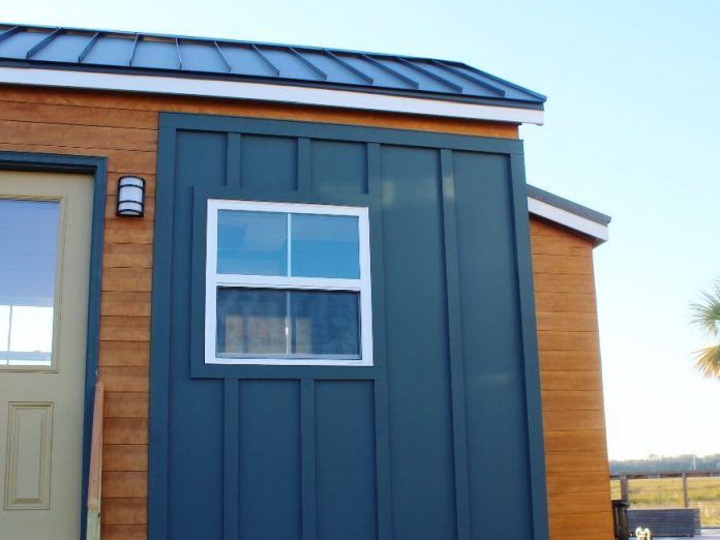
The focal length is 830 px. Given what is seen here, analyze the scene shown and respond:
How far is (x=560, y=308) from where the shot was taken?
4.90m

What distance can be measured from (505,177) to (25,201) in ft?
8.73

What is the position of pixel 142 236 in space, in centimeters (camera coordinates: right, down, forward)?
(-112, -17, 426)

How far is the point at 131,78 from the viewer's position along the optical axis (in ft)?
14.4

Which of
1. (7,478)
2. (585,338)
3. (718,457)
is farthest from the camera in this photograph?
(718,457)

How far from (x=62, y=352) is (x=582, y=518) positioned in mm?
2945

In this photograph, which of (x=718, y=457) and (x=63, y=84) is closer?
(x=63, y=84)

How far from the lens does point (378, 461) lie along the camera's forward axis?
4.23 metres

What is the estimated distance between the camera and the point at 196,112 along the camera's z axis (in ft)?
14.7

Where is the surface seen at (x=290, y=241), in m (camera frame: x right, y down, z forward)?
(-0.37, -0.15, 4.43)

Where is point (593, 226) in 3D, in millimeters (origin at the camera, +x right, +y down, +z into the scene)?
(1431, -270, 5060)

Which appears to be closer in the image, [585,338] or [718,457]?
[585,338]

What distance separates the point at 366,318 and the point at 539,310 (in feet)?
3.64

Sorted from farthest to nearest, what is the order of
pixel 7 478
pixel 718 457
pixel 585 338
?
pixel 718 457 → pixel 585 338 → pixel 7 478

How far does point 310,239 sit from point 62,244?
128cm

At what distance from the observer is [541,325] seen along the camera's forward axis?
15.9 ft

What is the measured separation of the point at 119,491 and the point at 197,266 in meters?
1.17

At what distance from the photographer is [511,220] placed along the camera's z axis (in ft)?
15.8

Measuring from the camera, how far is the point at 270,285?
4.31 metres

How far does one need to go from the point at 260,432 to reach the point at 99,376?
0.83 m

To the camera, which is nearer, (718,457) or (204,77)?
(204,77)

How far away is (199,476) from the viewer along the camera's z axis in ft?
13.2

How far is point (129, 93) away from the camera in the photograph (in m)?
4.43
